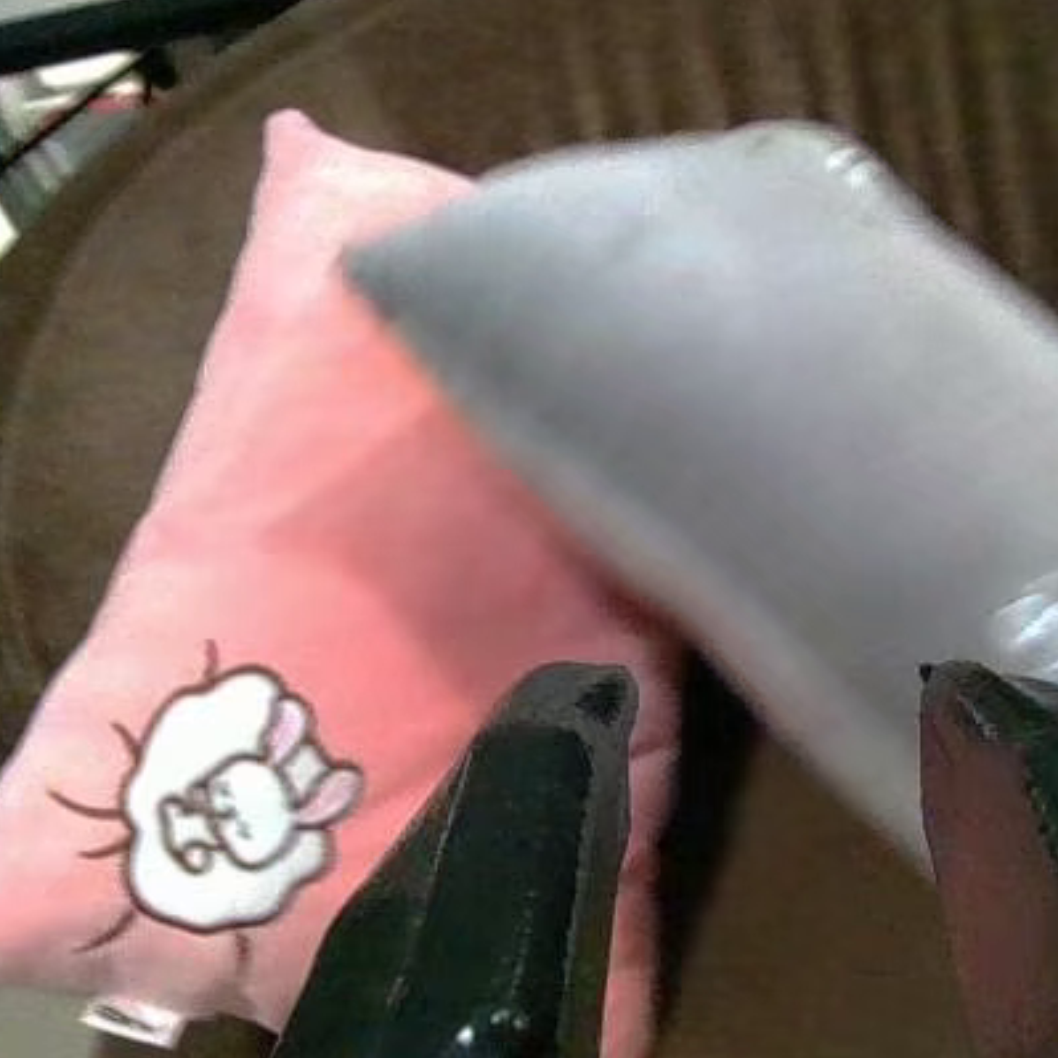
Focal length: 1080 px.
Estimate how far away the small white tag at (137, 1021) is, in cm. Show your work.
Physical size ≈ 3.2 cm
Opposite edges: (87, 1007), (181, 1034)
Apparent size = √((181 − 87)² + (1034 − 1007)²) = 98 px
Depth = focal length × physical size / apparent size = 1080 × 3.2 / 98 = 35.3 cm
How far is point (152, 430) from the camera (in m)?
0.46
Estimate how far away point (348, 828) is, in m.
0.36
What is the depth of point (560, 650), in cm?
40.6
